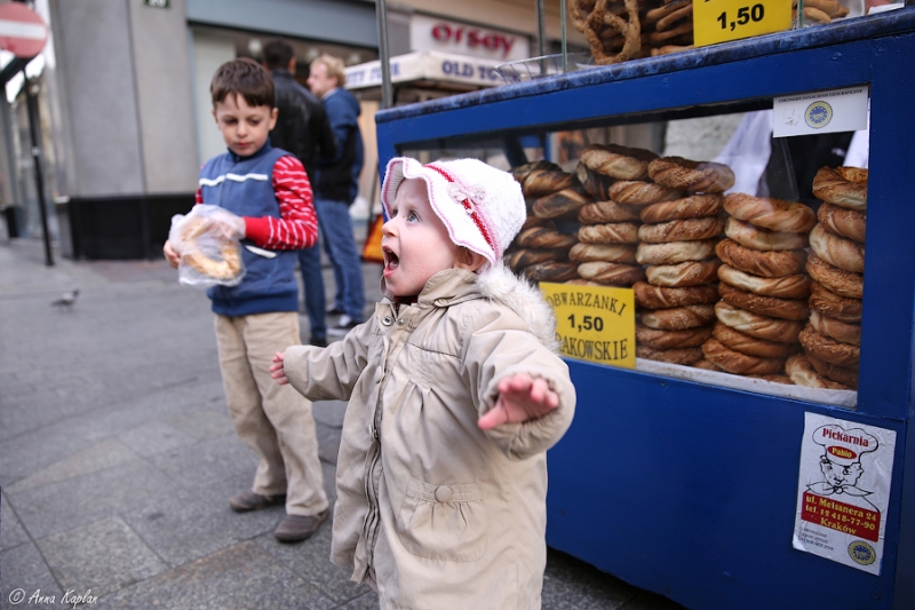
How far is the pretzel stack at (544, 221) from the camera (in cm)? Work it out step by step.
Opposite edges: (546, 160), (537, 282)
Actual size ≈ 39.9 cm
Apparent size = sqrt((546 - 537)^2 + (282 - 160)^2) = 122 px
Focal length ≈ 680 px
Distance = focal length * actual size / apparent size = 680 * 39.9 / 122 = 222.4 cm
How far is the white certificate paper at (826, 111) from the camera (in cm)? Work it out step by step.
Opposite edges: (773, 115), (868, 107)
Actual size ≈ 21.7 cm
Apparent size = sqrt((868 - 773)^2 + (115 - 107)^2) = 95 px
Distance = focal length * actual size / apparent size = 680 * 21.7 / 95 = 155.3 cm
